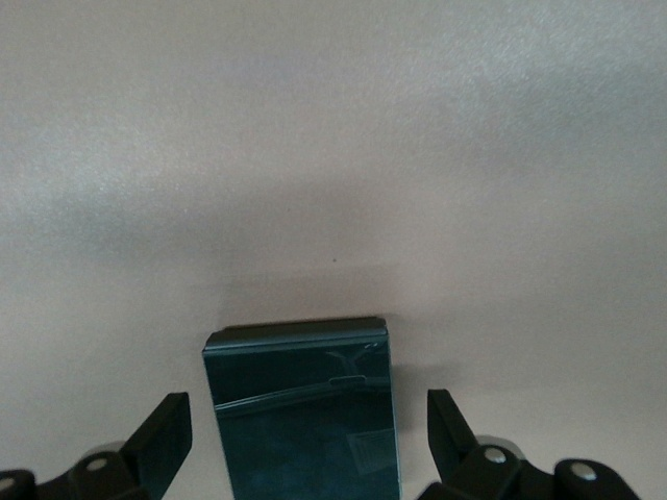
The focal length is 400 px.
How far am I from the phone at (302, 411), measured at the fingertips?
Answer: 0.7cm.
